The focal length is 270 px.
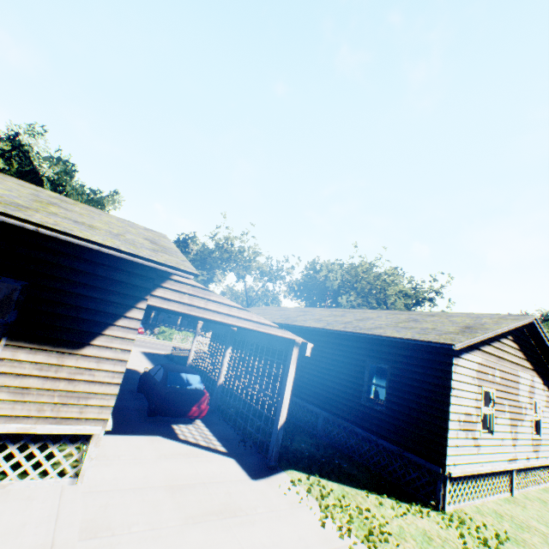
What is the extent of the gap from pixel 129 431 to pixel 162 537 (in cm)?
446

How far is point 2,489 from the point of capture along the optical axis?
484cm

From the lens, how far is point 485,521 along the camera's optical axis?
7.63 metres

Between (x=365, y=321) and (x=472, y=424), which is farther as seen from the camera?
(x=365, y=321)

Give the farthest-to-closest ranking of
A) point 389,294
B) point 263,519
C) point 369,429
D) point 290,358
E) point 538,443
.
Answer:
point 389,294 → point 538,443 → point 369,429 → point 290,358 → point 263,519

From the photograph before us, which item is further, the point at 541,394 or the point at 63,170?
the point at 63,170

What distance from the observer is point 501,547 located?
21.0 feet

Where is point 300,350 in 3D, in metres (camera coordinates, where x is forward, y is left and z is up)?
(8.91, -0.85, -2.47)

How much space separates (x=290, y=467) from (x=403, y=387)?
180 inches

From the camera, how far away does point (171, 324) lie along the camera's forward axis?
57.2m

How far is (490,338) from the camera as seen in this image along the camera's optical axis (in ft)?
32.9

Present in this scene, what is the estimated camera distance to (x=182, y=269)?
18.0 feet

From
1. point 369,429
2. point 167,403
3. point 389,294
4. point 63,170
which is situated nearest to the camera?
point 167,403

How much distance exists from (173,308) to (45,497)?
3.95 metres

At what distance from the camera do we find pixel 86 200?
66500mm

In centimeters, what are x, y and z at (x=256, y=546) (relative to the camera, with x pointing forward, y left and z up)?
(484, 33, -480)

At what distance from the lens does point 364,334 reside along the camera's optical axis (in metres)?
9.93

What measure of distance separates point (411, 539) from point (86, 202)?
264ft

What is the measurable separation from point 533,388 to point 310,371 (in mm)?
9742

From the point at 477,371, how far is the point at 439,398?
2.05 meters

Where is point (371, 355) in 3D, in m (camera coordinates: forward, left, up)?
(10.84, -3.81, -3.20)

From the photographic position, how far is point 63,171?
6362cm

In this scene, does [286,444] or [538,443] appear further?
[538,443]
